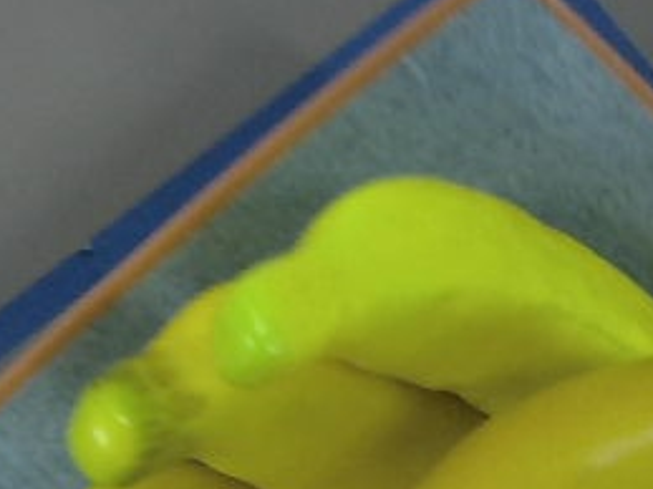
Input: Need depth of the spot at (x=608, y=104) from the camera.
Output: Around 9.4 inches.
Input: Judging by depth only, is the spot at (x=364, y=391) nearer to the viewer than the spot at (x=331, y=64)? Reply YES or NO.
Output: YES.
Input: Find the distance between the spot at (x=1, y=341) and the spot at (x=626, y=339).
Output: Around 6.0 inches.
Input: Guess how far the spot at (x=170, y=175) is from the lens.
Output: Around 11.5 inches.
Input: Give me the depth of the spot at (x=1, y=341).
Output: Around 11.4 inches.
